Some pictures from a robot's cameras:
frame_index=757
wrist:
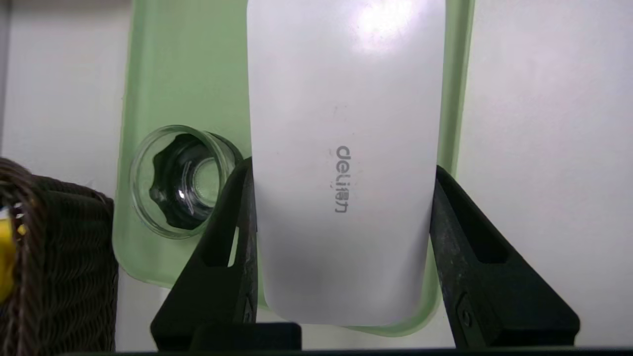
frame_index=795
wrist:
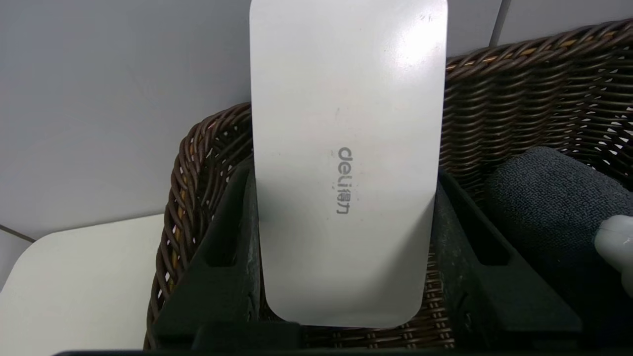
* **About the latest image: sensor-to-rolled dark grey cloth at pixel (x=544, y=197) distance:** 171 millimeters
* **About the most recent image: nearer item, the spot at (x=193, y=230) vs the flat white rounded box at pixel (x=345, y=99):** the flat white rounded box at pixel (x=345, y=99)
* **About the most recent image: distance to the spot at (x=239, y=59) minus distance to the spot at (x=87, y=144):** -41 millimeters
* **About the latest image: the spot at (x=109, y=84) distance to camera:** 183 millimeters
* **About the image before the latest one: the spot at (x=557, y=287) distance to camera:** 206 millimeters
